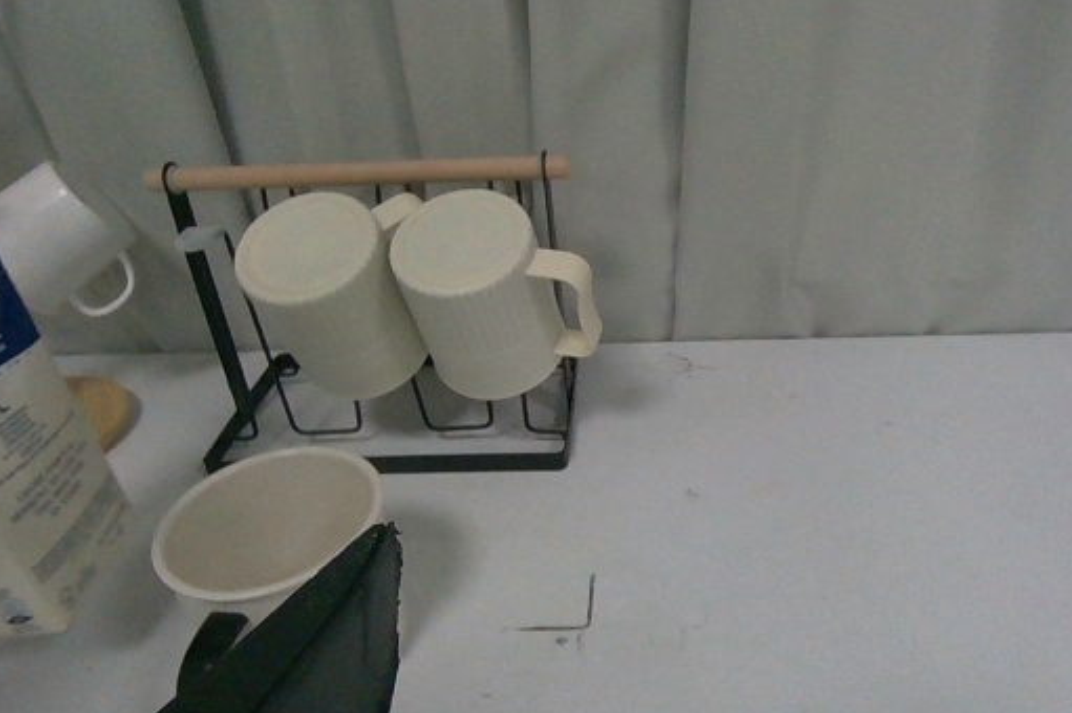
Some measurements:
For the cup seen at <477, 277>, the width is 0.087 m.
